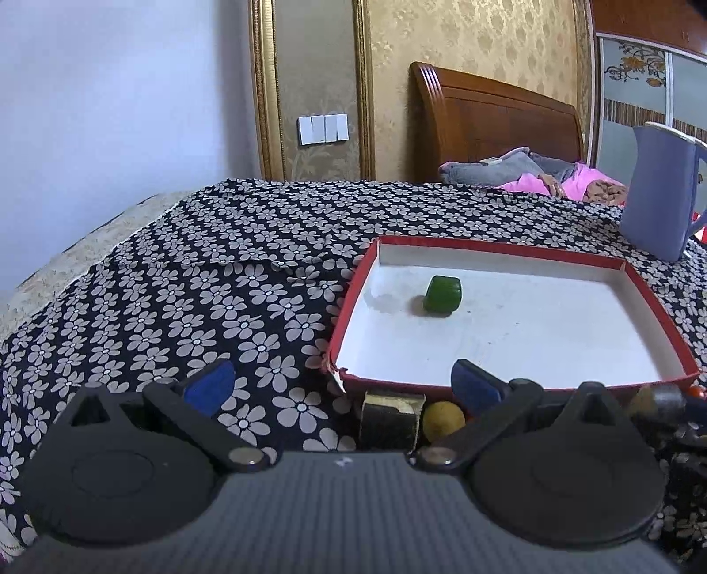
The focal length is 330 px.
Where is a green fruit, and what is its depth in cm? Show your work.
Position in the image: (442, 297)
Opposite edges: (441, 313), (444, 276)
Size in pixels = sqrt((444 - 441)^2 + (313 - 276)^2) = 37 px
Real size ≈ 3.3 cm
Distance from the camera = focal length * real size / size in pixels = 330 * 3.3 / 37 = 29.4 cm
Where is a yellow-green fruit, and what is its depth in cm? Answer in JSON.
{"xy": [442, 417], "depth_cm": 17.6}
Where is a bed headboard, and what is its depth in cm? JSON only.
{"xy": [477, 118], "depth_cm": 122.6}
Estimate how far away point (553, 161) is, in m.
1.423
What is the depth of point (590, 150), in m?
2.261
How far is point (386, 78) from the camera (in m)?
1.035
